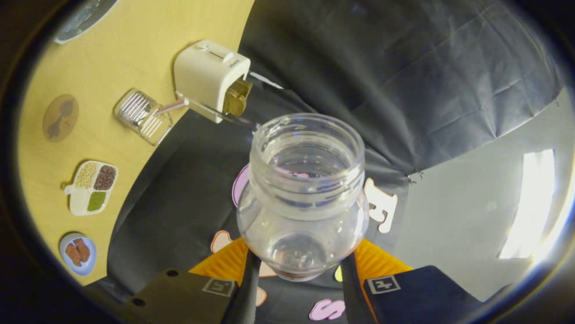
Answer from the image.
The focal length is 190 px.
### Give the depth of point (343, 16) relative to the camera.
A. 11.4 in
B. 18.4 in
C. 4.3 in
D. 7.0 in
B.

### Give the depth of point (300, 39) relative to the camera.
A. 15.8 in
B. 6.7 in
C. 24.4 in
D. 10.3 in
C.

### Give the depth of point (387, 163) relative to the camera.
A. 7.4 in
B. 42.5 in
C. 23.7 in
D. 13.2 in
B.

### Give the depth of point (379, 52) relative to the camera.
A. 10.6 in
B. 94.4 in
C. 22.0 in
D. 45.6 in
C.

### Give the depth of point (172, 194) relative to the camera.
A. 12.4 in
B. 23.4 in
B.

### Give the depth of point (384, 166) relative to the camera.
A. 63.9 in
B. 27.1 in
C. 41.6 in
C.

